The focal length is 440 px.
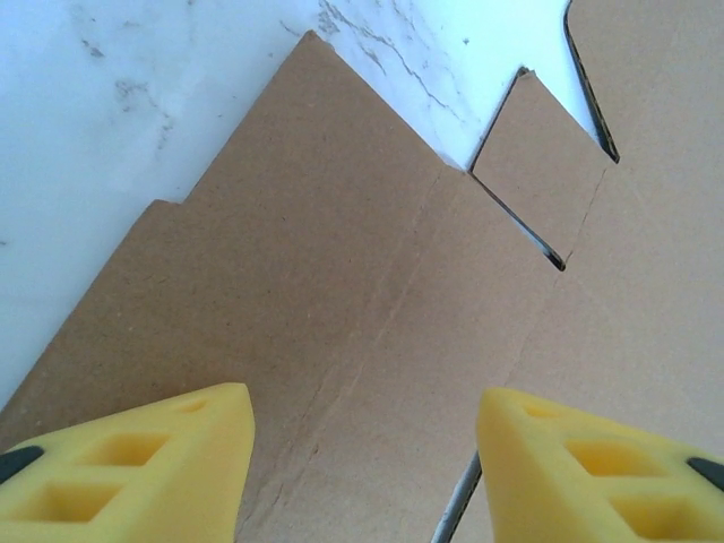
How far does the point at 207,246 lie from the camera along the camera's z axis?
0.300 ft

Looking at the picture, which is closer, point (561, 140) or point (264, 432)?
point (264, 432)

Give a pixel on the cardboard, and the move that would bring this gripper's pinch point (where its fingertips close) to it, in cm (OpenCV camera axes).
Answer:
(339,282), offset (-0.6, -2.7, 1.3)

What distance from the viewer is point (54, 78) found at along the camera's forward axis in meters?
0.08

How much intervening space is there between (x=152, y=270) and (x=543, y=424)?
0.251 ft

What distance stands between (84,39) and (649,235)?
0.21 meters

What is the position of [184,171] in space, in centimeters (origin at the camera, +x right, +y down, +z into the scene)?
(-3.5, -2.0, 8.8)

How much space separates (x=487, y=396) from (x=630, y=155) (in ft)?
0.47

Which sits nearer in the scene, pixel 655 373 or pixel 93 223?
pixel 93 223

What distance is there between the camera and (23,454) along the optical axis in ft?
0.21

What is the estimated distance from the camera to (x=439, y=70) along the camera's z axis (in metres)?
0.12

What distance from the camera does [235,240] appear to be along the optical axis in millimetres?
94

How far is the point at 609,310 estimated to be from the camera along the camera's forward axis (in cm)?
17.5

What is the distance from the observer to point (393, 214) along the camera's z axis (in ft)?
0.38

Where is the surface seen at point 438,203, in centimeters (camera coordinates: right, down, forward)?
(2.2, -1.9, 12.4)

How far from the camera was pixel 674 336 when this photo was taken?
8.21 inches

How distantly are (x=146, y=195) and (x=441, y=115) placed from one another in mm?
80

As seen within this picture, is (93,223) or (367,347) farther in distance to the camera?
(367,347)
